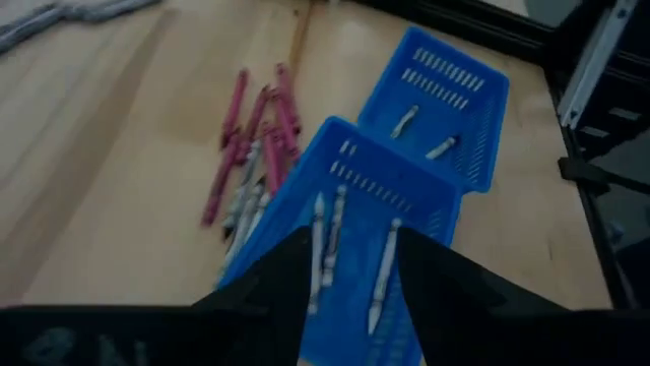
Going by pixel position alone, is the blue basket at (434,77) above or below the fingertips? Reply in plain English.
The blue basket at (434,77) appears above the fingertips in the picture.
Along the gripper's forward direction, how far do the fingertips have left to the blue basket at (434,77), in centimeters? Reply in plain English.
The approach-axis offset between the TCP and the blue basket at (434,77) is 26.7 cm.
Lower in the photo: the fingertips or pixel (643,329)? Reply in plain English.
In the photo, pixel (643,329) appears lower than the fingertips.
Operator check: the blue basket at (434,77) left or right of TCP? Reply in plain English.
Relative to my fingers, the blue basket at (434,77) is on my right.
